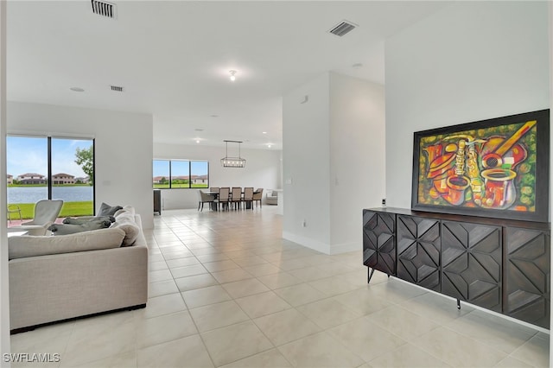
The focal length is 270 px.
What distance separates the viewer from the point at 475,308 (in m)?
2.51

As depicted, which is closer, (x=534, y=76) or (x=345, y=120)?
(x=534, y=76)

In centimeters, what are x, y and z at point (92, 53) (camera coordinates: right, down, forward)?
(-243, -172, 362)

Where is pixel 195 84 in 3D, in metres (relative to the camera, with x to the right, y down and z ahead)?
(-1.42, -1.75, 4.80)

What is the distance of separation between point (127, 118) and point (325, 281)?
19.9 ft

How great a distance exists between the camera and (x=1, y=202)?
1.37 metres

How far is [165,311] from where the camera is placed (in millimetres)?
2529

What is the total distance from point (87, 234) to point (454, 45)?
391 centimetres

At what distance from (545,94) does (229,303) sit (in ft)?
10.4

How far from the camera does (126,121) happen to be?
665 centimetres

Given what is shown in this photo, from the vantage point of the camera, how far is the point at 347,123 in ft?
14.9

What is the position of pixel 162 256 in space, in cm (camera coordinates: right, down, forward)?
(-184, 116, 439)

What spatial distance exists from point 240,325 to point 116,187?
18.5ft

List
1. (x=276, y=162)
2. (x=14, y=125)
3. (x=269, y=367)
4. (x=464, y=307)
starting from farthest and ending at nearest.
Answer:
(x=276, y=162)
(x=14, y=125)
(x=464, y=307)
(x=269, y=367)

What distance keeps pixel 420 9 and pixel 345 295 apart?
3.02m

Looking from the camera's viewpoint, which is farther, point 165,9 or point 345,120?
point 345,120

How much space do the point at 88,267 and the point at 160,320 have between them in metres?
0.78

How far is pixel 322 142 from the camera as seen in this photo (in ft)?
14.8

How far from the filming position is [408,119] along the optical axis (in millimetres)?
3146

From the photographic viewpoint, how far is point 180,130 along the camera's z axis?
8.96 metres

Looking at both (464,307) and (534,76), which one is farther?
(464,307)

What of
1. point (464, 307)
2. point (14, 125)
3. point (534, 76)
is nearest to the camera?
point (534, 76)

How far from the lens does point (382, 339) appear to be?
2057mm
